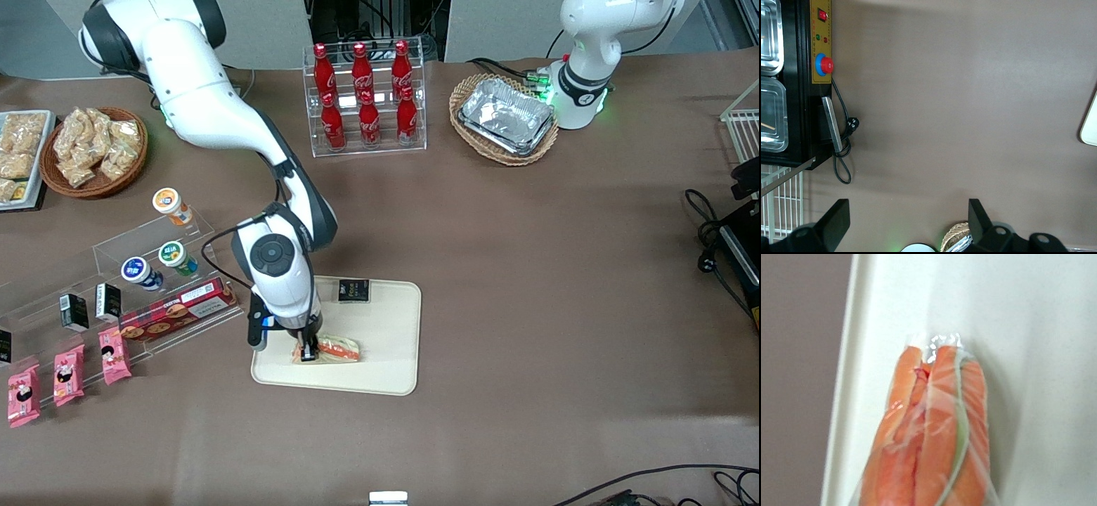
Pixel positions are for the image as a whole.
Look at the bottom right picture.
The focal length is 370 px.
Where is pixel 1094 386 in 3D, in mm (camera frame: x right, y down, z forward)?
(91, 4, 196)

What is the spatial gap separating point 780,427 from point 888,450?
0.517ft

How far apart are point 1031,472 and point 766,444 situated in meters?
0.181

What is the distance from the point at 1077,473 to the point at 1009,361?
2.95 inches

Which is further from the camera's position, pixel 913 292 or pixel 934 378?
pixel 913 292

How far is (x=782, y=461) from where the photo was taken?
26.5cm

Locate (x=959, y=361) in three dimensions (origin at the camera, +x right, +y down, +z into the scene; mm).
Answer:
(15, -9, 177)

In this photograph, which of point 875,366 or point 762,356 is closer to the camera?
point 875,366

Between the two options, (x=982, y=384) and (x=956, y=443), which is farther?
(x=982, y=384)

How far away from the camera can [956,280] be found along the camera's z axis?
0.681 ft

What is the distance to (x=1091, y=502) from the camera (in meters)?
0.207

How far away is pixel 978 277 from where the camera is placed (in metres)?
0.204

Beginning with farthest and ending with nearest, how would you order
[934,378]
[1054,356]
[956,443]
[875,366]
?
[875,366] > [1054,356] > [934,378] > [956,443]

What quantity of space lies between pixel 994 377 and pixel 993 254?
69mm

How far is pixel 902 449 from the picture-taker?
0.128 meters

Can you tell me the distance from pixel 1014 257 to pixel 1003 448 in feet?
0.361

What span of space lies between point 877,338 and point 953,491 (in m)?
0.132

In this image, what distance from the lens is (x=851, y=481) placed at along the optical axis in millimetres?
249

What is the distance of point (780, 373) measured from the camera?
0.254 metres

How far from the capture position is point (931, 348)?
20.4 centimetres

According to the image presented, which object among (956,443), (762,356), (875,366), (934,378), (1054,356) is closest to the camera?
(956,443)

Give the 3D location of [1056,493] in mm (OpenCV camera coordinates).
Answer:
(75, 66, 212)

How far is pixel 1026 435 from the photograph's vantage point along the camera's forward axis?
0.692ft
